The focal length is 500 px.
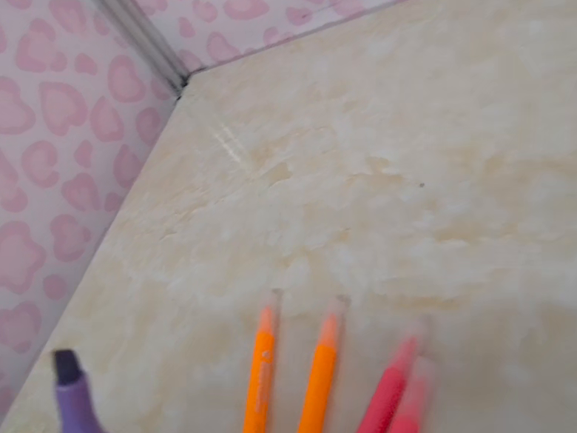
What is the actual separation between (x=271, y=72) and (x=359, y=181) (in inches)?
10.47

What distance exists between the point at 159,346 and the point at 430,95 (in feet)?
1.08

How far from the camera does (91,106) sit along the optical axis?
2.395ft

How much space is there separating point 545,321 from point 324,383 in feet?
0.46

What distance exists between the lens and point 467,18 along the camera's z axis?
1.615ft

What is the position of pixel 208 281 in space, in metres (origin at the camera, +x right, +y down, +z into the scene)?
(-0.080, 0.060, 0.477)

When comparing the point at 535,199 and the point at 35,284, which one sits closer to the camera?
the point at 535,199

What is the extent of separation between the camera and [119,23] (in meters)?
0.75

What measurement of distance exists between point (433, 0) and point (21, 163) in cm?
54.5

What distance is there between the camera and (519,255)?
33.0 cm

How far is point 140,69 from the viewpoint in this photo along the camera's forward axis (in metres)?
0.80

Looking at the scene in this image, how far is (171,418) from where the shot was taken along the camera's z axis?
405 mm

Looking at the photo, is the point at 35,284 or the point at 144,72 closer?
the point at 35,284

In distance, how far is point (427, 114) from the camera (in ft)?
1.46

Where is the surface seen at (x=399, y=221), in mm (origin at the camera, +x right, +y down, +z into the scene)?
(85, 4, 396)

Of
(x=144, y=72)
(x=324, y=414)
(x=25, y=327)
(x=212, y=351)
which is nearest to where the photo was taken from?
(x=324, y=414)

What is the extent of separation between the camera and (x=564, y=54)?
1.322 feet

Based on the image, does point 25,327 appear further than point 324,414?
Yes

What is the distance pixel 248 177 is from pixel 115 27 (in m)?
0.40

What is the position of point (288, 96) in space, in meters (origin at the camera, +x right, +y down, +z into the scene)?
(-0.003, -0.132, 0.590)

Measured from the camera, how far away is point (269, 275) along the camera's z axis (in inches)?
17.26

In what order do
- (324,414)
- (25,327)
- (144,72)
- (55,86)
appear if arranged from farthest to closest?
1. (144,72)
2. (55,86)
3. (25,327)
4. (324,414)

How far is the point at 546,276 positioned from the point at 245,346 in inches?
8.76
